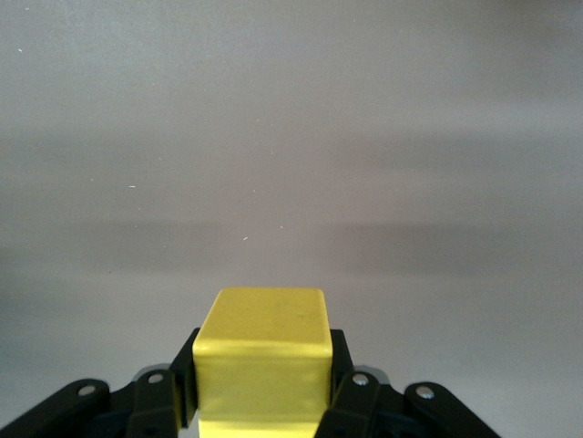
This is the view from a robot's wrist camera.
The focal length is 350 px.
Question: Which is the more distant of the block located at <264, 319> and point <449, 46>?
Answer: Point <449, 46>.

Question: which is deeper point <7, 293> or point <471, 46>
Answer: Point <7, 293>.

Question: How far do you reckon the block located at <264, 319> is from point <7, 293>? Round it.
Answer: 42 cm.

Question: Now determine: point <384, 300> or point <182, 71>, which is farther from the camera?
Answer: Point <384, 300>.

Question: I'd like the distance from the camera to point <187, 352>. Round it.
Answer: 13 cm.

Question: What distance separates point <129, 217> from the camera? Round it.
Answer: 36 cm.

Question: What's the as-the-crow-flies distance from point <384, 300> to point <471, 46>? Round it.
Answer: 26 cm.

